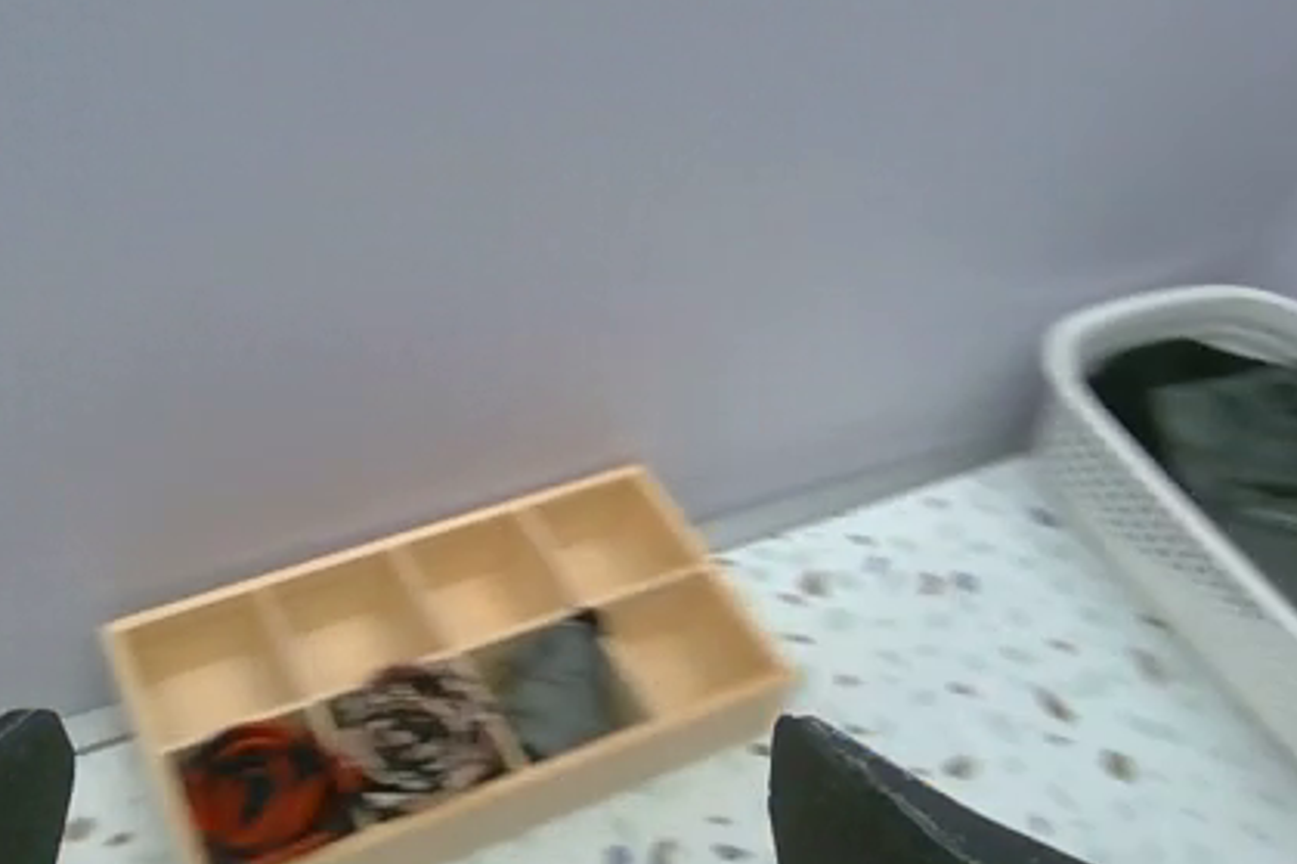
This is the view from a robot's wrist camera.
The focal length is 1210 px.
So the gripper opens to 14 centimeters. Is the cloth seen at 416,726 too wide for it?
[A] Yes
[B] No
B
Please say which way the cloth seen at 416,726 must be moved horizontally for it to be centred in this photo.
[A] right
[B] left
A
